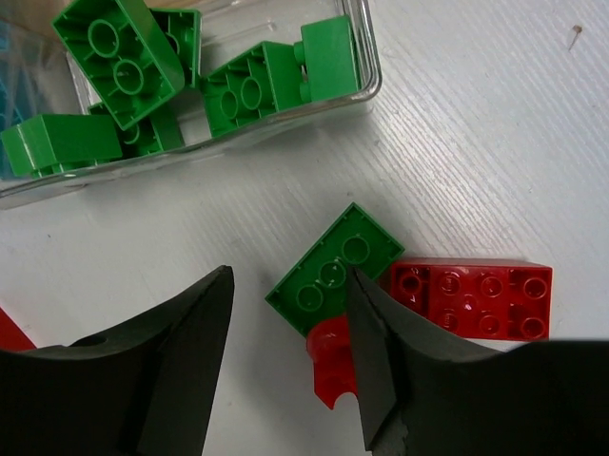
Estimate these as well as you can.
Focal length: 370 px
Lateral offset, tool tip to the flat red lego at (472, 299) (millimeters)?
right by 76
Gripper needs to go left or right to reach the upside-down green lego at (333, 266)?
right
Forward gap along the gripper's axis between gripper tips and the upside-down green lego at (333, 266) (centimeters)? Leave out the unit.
1.8
